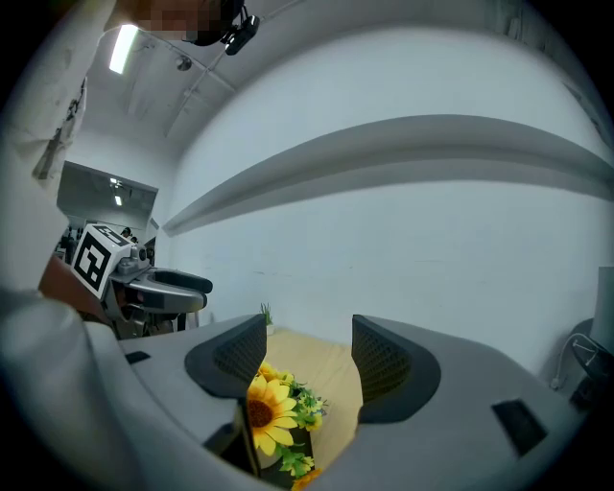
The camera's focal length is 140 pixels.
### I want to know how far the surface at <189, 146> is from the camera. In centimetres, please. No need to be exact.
approximately 163 cm

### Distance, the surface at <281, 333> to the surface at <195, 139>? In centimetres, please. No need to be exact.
approximately 260 cm

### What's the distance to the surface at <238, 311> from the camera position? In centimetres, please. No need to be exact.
approximately 78 cm

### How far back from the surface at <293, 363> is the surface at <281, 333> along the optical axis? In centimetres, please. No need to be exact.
approximately 19 cm

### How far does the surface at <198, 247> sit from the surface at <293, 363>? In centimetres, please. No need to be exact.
approximately 127 cm

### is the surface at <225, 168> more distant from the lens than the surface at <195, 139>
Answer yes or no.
no

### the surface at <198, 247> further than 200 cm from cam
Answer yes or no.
no

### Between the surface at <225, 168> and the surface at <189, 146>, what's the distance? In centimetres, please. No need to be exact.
approximately 191 cm

